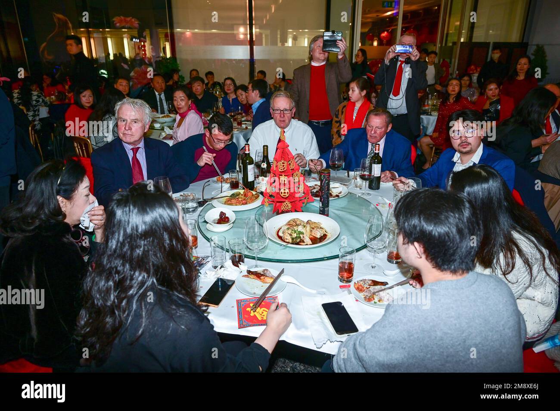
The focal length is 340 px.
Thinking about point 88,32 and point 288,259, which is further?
point 88,32

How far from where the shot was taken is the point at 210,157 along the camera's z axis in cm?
288

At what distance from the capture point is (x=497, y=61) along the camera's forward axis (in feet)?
27.7

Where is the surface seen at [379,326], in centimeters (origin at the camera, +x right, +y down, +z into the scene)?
(32, 39, 111)

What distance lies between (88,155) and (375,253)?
3616 millimetres

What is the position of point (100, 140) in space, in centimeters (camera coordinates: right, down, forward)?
(-220, -80, 420)

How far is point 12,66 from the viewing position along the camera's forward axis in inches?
328

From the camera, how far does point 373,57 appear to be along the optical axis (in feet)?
32.5

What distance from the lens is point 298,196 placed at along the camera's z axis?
2229mm

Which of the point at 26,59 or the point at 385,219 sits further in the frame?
the point at 26,59

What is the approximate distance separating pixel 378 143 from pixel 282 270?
1.78 metres

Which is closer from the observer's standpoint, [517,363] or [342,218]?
[517,363]

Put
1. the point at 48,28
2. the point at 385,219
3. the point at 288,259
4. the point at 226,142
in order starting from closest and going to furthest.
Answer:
the point at 288,259 → the point at 385,219 → the point at 226,142 → the point at 48,28

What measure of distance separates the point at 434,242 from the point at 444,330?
0.93 ft

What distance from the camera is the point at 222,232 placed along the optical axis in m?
2.03

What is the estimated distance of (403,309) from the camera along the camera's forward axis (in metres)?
1.09

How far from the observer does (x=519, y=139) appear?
366cm

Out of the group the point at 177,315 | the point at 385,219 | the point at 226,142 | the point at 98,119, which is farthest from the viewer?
the point at 98,119

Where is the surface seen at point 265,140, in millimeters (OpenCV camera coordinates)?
(-161, -728, 3816)

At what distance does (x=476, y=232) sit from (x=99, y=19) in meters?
10.7

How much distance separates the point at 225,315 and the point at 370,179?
1781 millimetres

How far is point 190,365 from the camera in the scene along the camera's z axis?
109cm

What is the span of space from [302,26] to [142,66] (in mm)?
4586
